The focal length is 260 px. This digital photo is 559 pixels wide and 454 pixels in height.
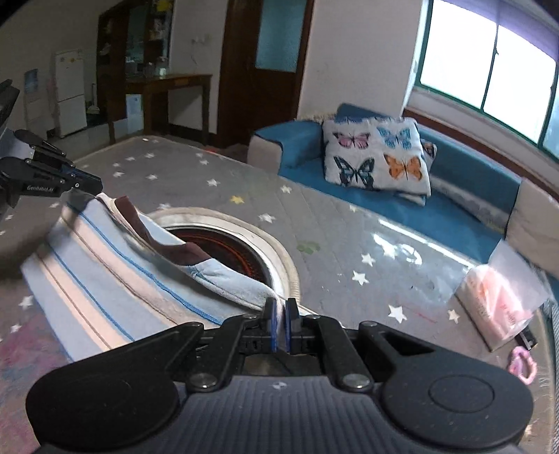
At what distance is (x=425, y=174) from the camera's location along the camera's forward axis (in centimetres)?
126.2

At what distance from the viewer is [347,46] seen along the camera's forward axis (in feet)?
4.700

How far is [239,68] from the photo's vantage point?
6.904 feet

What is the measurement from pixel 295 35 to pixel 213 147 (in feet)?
4.758

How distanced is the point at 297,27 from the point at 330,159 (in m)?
1.705

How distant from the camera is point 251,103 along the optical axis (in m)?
2.272

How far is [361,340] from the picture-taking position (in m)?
0.087

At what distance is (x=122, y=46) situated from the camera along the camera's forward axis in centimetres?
275.8

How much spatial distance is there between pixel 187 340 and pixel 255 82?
8.514 ft

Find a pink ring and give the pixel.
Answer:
(520, 363)

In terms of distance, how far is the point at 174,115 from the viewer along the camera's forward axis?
102.38 inches

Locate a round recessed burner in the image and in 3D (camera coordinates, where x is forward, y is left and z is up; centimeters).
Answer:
[227,240], at (37.9, 7.6, 0.2)

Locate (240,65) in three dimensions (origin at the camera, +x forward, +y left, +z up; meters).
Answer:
(2.092, 0.371, 1.719)

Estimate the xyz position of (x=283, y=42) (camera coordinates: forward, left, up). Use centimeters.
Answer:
(203.9, -4.9, 200.6)

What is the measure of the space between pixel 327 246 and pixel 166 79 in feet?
7.234

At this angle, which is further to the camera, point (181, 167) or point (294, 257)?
point (181, 167)

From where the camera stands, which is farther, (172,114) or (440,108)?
(172,114)

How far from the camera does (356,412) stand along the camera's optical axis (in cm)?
4.5

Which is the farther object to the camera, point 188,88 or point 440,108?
point 188,88
